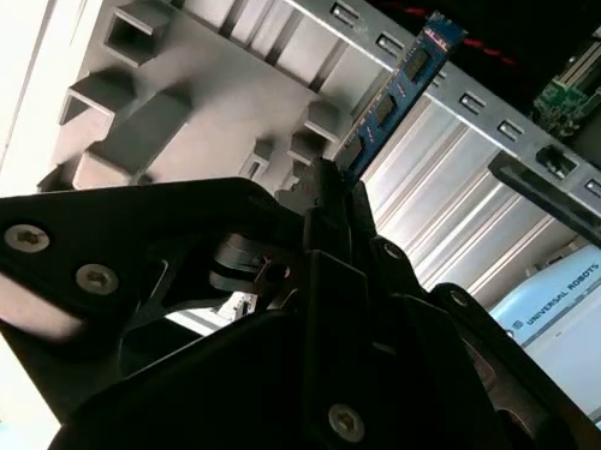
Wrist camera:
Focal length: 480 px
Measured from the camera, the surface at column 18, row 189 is 43.8 centimeters away.
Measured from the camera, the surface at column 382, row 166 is 40.4 centimeters away.
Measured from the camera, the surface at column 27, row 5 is 35.2 centimeters away.
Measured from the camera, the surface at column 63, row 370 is 7.1 centimeters away.
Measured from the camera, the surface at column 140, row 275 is 8.1 centimeters away.
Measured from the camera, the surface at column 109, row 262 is 8.0 centimeters away.
